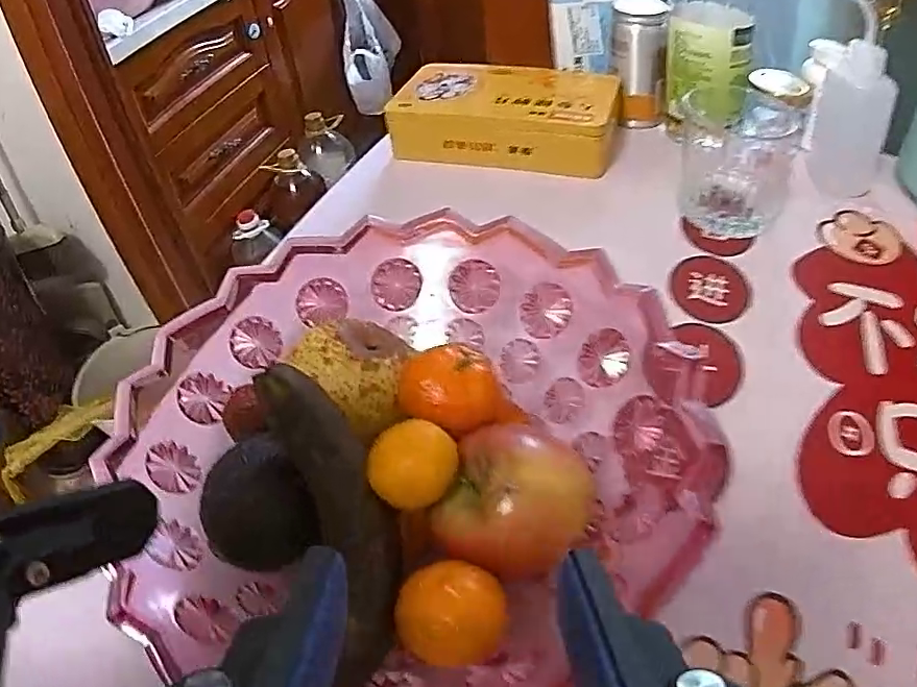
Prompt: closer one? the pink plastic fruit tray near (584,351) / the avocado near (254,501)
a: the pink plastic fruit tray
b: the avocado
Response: b

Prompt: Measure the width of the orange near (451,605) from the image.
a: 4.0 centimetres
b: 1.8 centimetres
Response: a

